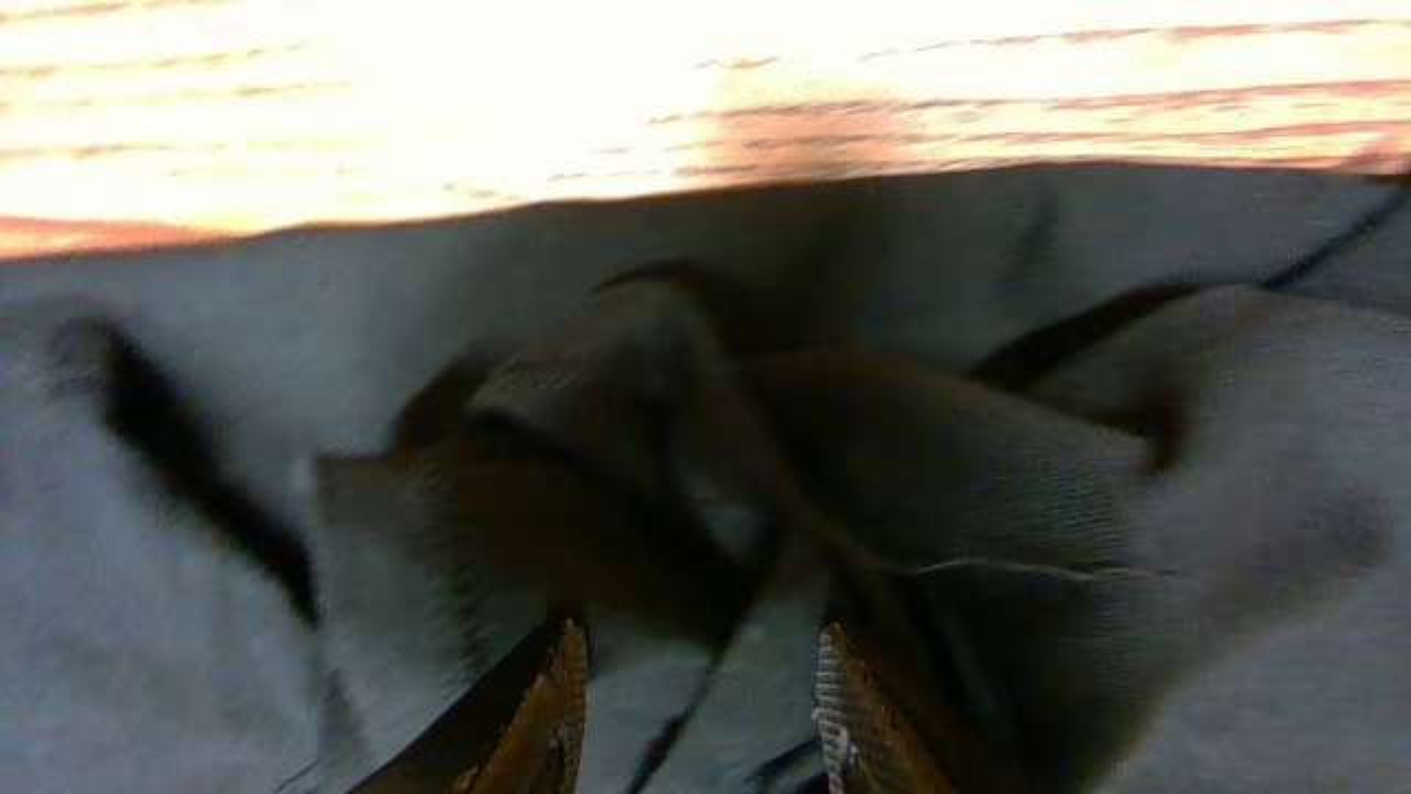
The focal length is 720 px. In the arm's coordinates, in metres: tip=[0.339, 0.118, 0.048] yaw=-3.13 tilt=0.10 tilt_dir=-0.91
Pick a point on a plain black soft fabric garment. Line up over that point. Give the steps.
Plain black soft fabric garment: pixel (927, 442)
Where the gripper would land: (709, 533)
Error right in the image ≈ 0.037 m
Error up in the image ≈ 0.016 m
Image right, in the arm's axes = (cos(yaw), sin(yaw)) = (cos(-3.13), sin(-3.13)) = (-1.000, -0.012)
Image up, in the arm's axes = (-sin(yaw), cos(yaw)) = (0.012, -1.000)
Move = error right × image right + error up × image up = 0.037 × (-1.000, -0.012) + 0.016 × (0.012, -1.000) = (-0.037, -0.016) m
Goal = tip + move = (0.339, 0.118) + (-0.037, -0.016) = (0.302, 0.102) m
Length of the move = √((-0.037)² + (-0.016)²) = 0.040 m
Lined up before the move (within 0.02 m)? 0.040 ≥ 0.02, so no
